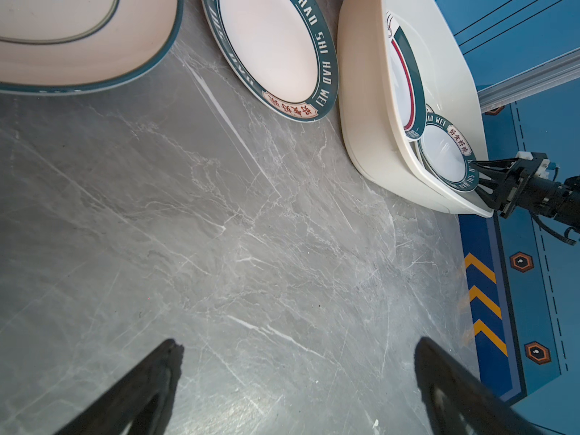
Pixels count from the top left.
Q: Quick one: depth of pixel [395, 352]? Measure in millimeters. Leave out the unit.
A: 354
Q: Does pixel [427, 376] lie farther from the camera than pixel [394, 250]?
A: no
Q: What's the camera's distance to pixel [556, 100]? Measure in millimeters. Leave out the unit.
A: 556
Q: From the camera's point of view, is pixel [337, 377] more than 200 mm away?
A: yes
Q: I'd like the distance from the camera to pixel [290, 158]. Measure in millimeters. Leave out the unit.
A: 268
Q: How far off is pixel [395, 352] from pixel [427, 376]? Measure in millimeters. Leave out the unit.
A: 314
Q: How far away does pixel [325, 368] sit from the point where this was shot? Measure in millimeters. Leave out the unit.
A: 262
Q: Please compute the straight-line distance between pixel [325, 368] and pixel [290, 158]. Measure in millimeters. Leave out the unit.
A: 216
